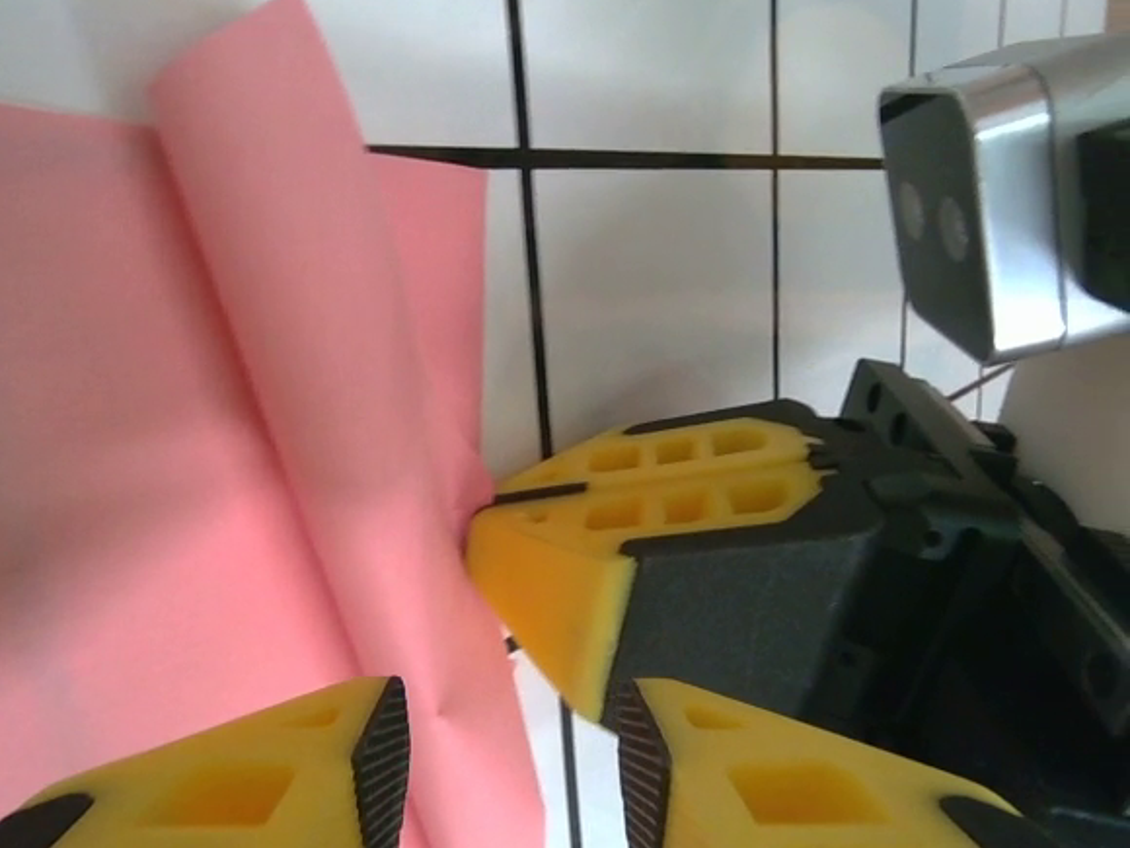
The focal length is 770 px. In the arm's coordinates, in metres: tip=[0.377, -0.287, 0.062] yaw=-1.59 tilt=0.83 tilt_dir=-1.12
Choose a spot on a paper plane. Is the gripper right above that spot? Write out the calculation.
Paper plane: at (176, 447)
Going straight down, the gripper lands at: (300, 607)
Offset right in the picture ≈ -0.020 m
Offset up in the picture ≈ 0.030 m
Picture right, in the arm's axes = (cos(yaw), sin(yaw)) = (cos(-1.59), sin(-1.59)) = (-0.019, -1.000)
Picture up, in the arm's axes = (-sin(yaw), cos(yaw)) = (1.000, -0.019)
Move = offset right × picture right + offset up × picture up = -0.020 × (-0.019, -1.000) + 0.030 × (1.000, -0.019) = (0.030, 0.019) m
Goal = tip + move = (0.377, -0.287) + (0.030, 0.019) = (0.407, -0.268) m
Distance to move = √(0.030² + 0.019²) = 0.036 m
Lined up (within 0.02 m)? 0.036 ≥ 0.02, so no
